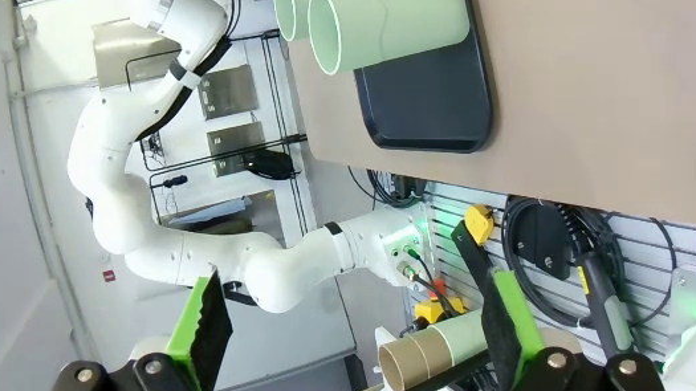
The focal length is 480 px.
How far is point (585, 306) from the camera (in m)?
0.61
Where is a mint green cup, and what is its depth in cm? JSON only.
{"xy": [361, 28], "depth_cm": 43.8}
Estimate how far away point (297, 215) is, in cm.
451.2
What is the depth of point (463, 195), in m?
0.86
